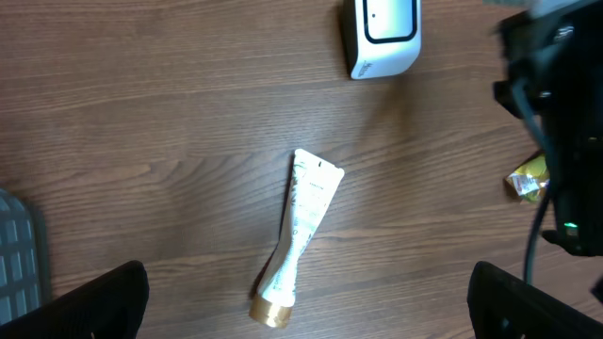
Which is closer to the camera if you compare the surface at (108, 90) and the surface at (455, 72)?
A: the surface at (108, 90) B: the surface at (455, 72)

A

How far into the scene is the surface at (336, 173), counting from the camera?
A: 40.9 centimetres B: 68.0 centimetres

A

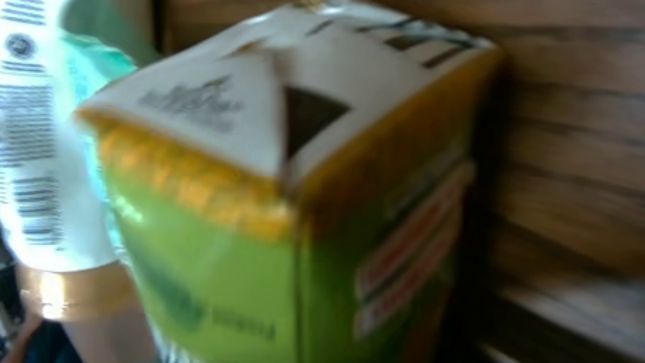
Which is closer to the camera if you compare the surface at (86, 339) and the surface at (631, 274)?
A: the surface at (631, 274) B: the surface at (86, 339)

A

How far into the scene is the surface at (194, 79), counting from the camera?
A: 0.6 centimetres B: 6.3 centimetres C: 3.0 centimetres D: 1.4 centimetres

B

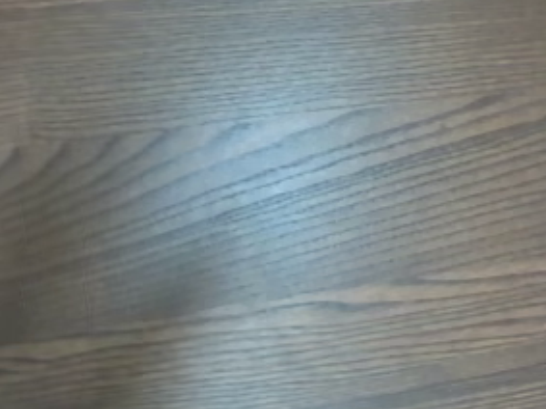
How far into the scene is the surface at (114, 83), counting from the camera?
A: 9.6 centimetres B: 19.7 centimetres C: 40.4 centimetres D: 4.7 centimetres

C

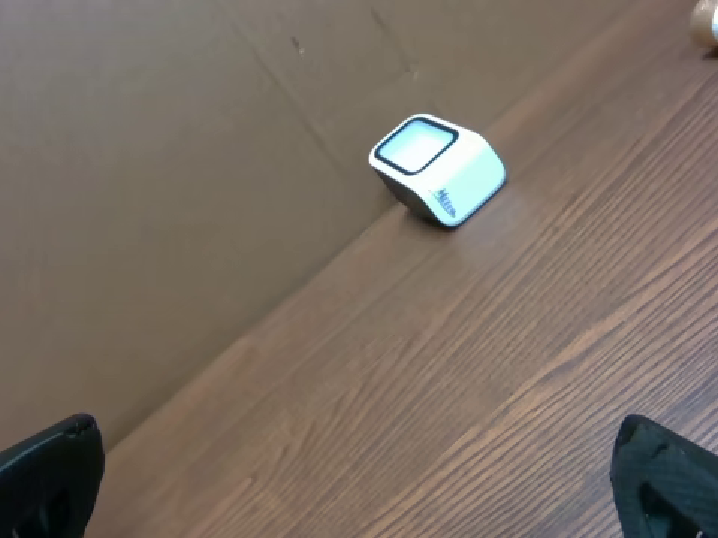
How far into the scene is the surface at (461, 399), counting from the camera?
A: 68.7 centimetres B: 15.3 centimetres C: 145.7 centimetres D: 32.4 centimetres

D

